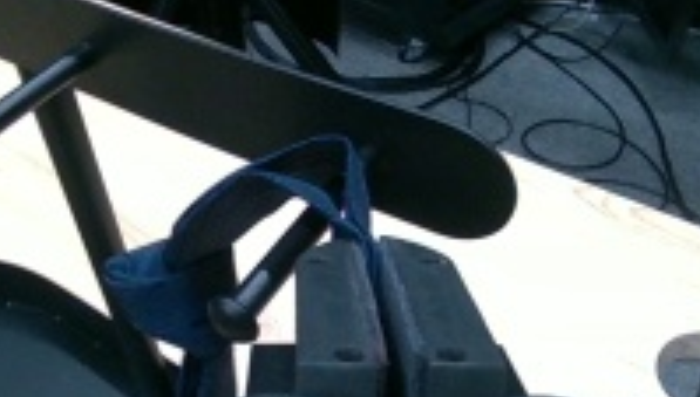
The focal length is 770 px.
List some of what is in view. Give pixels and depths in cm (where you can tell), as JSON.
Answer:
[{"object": "rack bar", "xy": [142, 57], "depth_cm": 14.8}, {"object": "dark blue strap", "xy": [233, 226]}]

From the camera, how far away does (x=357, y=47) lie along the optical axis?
5.828ft

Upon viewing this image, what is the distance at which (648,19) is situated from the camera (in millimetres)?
1545

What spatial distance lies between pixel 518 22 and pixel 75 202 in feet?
5.743

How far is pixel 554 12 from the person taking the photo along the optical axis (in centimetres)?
188.1

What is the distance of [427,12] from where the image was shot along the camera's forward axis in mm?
1615

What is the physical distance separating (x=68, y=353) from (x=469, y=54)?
150.6 cm

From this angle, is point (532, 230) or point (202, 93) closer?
point (202, 93)

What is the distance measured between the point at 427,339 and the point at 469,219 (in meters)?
0.050

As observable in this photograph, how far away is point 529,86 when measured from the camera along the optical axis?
5.425 feet

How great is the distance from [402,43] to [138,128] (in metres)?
1.307

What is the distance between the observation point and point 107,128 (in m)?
0.461

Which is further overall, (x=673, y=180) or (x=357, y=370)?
(x=673, y=180)

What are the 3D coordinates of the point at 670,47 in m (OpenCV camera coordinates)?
(0.581, -0.271, 1.463)

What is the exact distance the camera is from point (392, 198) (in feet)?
0.390

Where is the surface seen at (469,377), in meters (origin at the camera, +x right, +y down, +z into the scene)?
(0.012, 0.018, 0.077)

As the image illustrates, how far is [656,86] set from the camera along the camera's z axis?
1637 mm

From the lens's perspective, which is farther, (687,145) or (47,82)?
(687,145)
